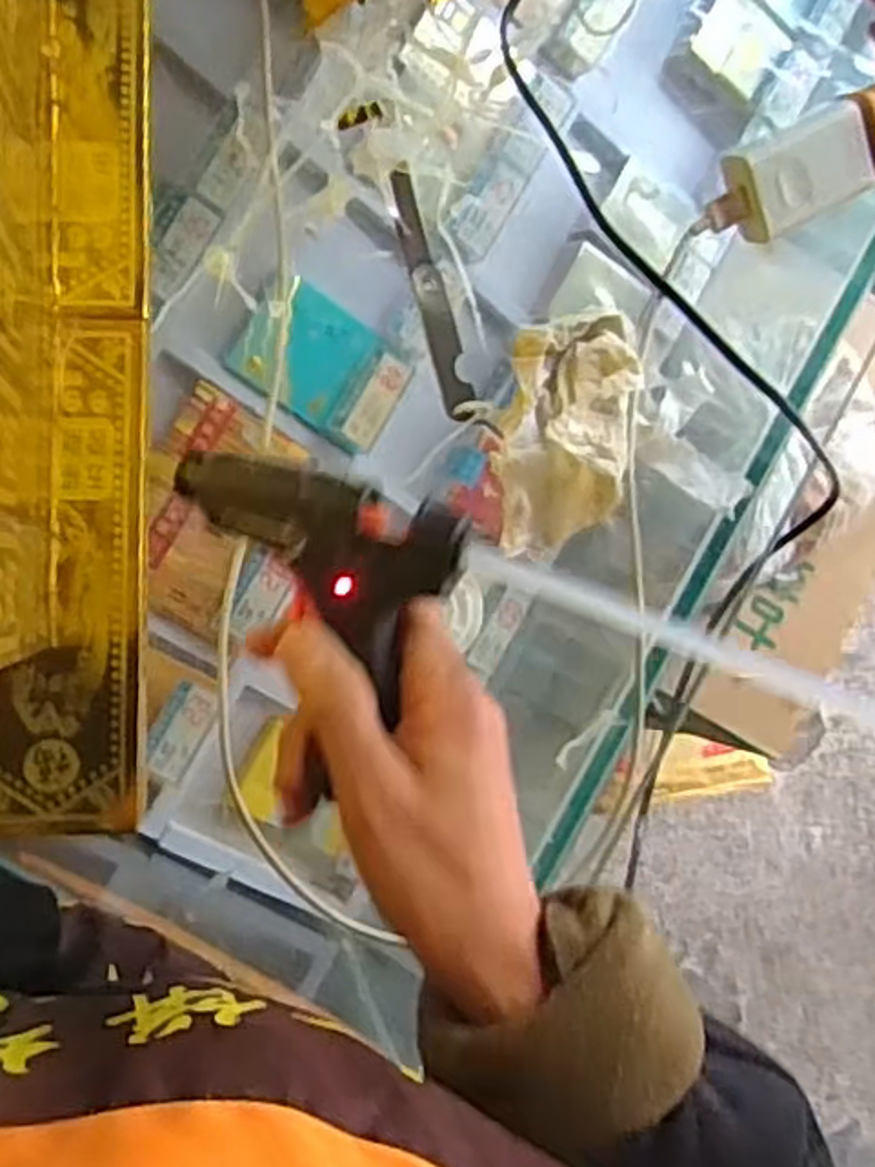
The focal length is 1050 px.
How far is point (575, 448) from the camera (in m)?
0.426
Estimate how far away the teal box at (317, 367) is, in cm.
59.2
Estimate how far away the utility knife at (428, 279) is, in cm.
45.5
